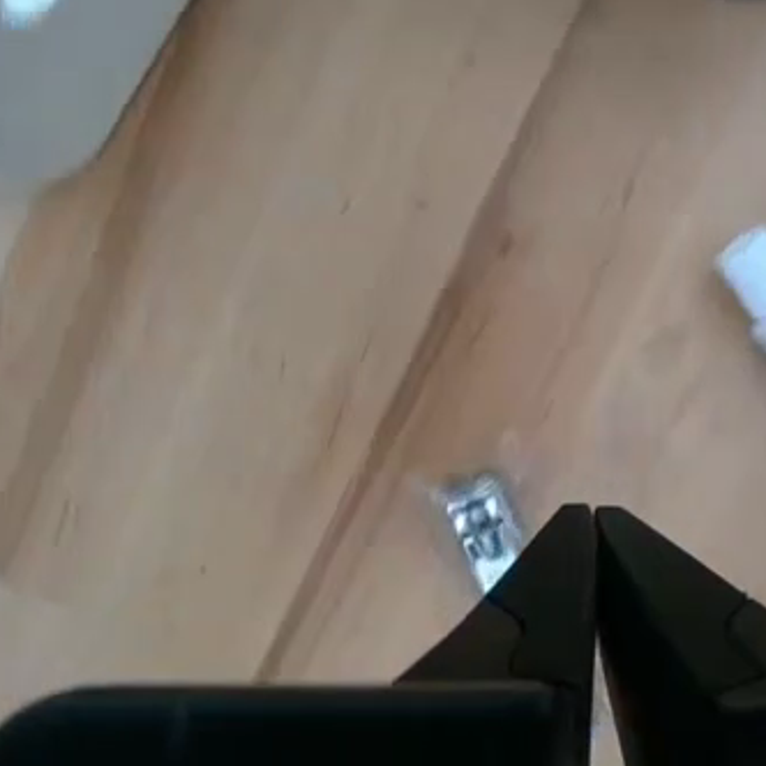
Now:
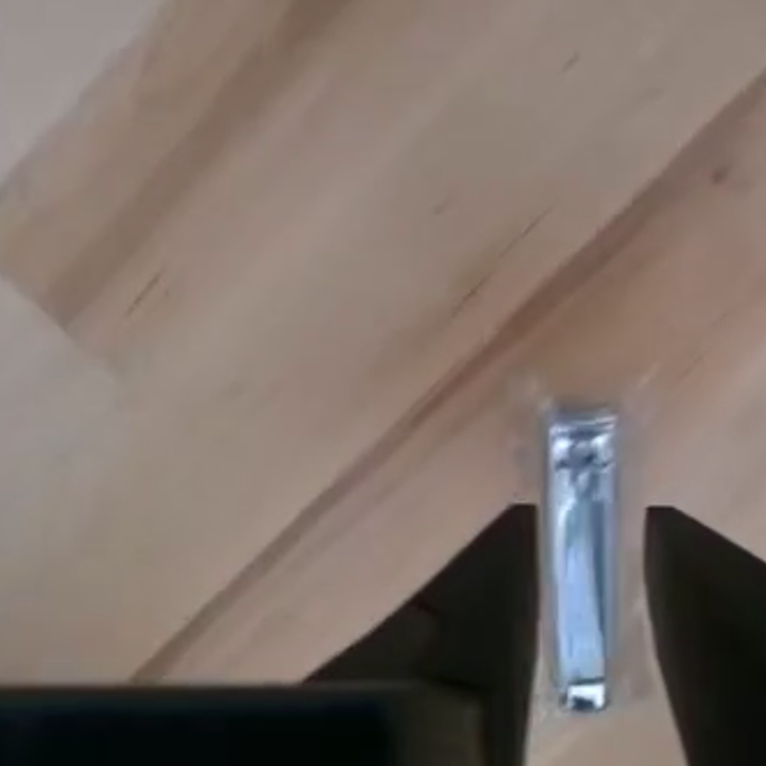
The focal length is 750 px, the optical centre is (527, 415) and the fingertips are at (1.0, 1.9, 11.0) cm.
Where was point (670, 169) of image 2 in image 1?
[465, 255]
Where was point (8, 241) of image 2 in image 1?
out of view
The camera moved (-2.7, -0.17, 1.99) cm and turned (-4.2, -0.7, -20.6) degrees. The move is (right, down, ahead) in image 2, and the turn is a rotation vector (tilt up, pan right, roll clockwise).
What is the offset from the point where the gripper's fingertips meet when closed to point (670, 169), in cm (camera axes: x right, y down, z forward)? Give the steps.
In image 1: (465, 255)
Lens distortion: small
Corrected for the turn = (465, 255) rotated by (4.2, 0.7, 20.6) degrees = (544, 187)
Shift in x = 544 - 670 = -126 px
Pixels from centre = 544 - 527 = 17 px
Depth = (focal length * move right - pixels from centre * move ahead) / shift = (750 * (-2.7) - 17 * 1.99) / (-126) = (-2025 - 33.83) / (-126) = -2058.83 / (-126) = 16.3 cm
Right of the camera = (x - centre x) * depth / focal length = (670 - 527) * 16.3 / 750 = 3.1 cm
Down from the camera = (y - centre y) * depth / focal length = (169 - 415) * 16.3 / 750 = -5.3 cm
From the fingertips = (right, down, depth) - fingertips = (3.1, -5.3, 16.3) - (1.0, 1.9, 11.0) = (2.1, -7.2, 5.3) cm
Would closing now pinch that exact spot? no
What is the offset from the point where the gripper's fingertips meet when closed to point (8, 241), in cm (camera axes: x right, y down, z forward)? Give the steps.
In image 1: out of view, so can't triangulate
Estimated depth: about 15.3 cm
Right of the camera: about -10.8 cm
Down from the camera: about -3.6 cm
From the fingertips = (right, down, depth) - fingertips = (-10.8, -3.6, 15.3) - (1.0, 1.9, 11.0) = (-11.8, -5.5, 4.3) cm
Would closing now pinch that exact spot? no
